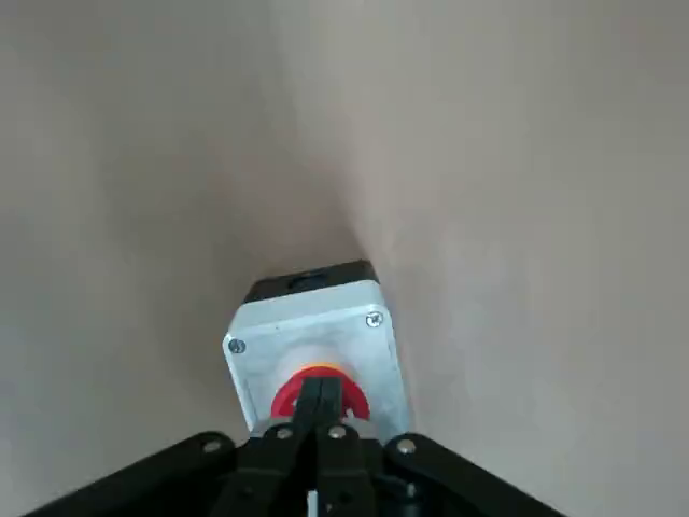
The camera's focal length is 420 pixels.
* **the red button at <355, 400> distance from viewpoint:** 156 mm
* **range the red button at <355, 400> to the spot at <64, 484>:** 232 mm
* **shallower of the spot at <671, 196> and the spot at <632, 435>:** the spot at <671, 196>
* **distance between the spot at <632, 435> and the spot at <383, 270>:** 204 mm
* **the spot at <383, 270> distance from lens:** 232 mm
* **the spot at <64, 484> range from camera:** 265 mm
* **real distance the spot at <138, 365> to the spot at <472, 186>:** 214 mm
